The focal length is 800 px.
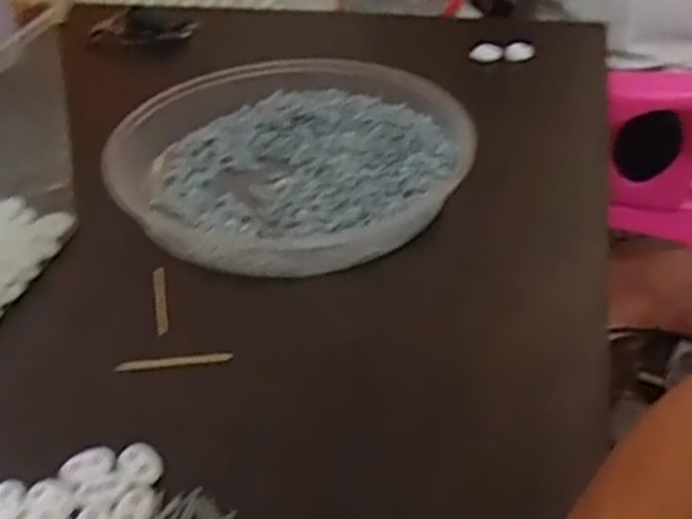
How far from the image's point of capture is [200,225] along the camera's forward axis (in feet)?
1.640

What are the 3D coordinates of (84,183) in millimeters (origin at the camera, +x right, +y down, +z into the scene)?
(-167, -48, 502)

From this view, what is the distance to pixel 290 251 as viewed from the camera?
1.551ft

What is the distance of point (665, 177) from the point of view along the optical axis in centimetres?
106.5

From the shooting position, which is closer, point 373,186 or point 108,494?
point 108,494

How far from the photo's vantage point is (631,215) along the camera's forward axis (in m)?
1.082

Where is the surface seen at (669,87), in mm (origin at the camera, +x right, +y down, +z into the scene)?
(352, -188, 894)

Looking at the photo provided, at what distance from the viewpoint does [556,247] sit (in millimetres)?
461

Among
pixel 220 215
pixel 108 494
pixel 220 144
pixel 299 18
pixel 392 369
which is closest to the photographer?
pixel 108 494

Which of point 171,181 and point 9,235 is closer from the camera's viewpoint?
point 9,235

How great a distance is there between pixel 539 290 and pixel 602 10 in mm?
720

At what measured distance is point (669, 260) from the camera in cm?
155.2

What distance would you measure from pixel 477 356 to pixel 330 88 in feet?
0.848

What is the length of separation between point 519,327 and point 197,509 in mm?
209

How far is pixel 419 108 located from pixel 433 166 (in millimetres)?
83

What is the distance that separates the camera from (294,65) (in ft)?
1.992

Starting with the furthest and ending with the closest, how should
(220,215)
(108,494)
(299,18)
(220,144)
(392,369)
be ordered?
(299,18)
(220,144)
(220,215)
(392,369)
(108,494)

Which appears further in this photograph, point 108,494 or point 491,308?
point 491,308

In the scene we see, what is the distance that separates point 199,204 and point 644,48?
72.9 centimetres

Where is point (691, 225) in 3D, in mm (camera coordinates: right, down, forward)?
(468, -46, 1115)

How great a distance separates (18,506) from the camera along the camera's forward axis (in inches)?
13.06

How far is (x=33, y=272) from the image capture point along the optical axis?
0.470 meters

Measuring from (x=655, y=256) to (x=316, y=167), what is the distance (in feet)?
3.872
